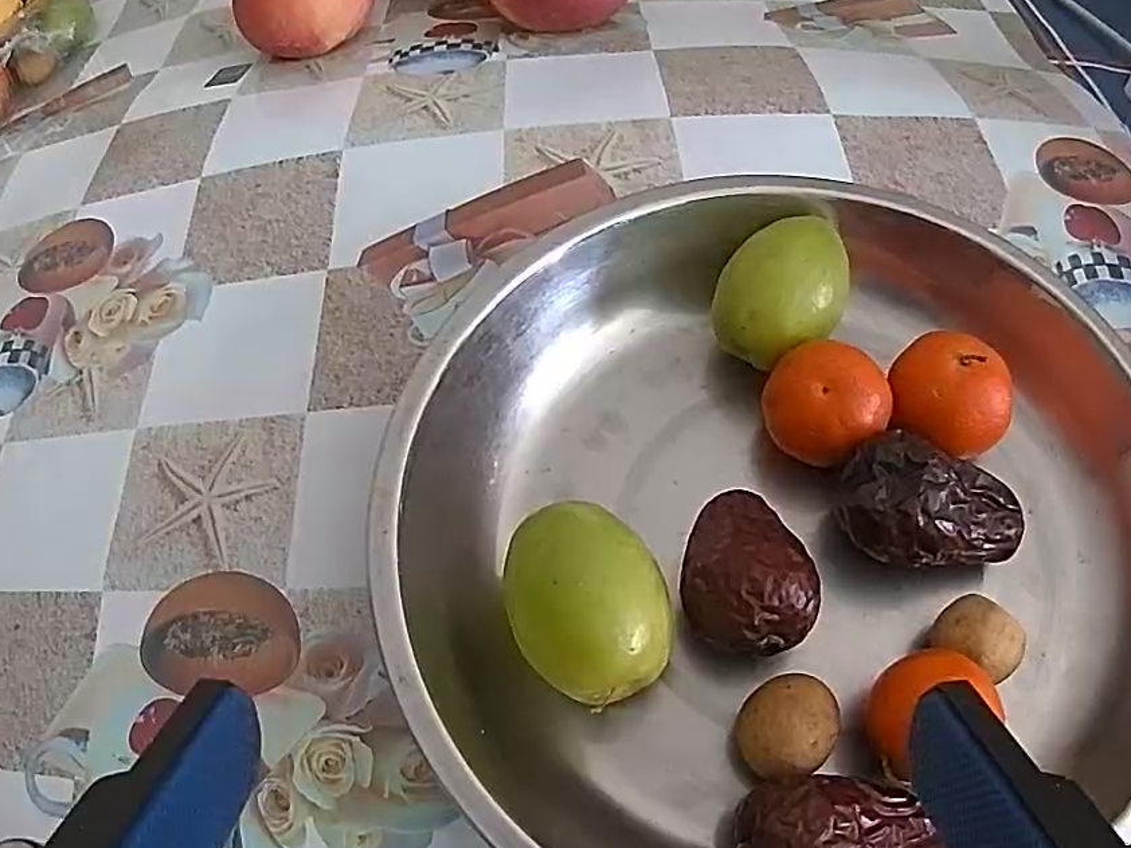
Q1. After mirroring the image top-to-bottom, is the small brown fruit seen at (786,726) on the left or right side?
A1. right

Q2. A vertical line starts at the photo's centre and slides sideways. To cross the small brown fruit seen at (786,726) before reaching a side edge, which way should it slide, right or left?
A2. right

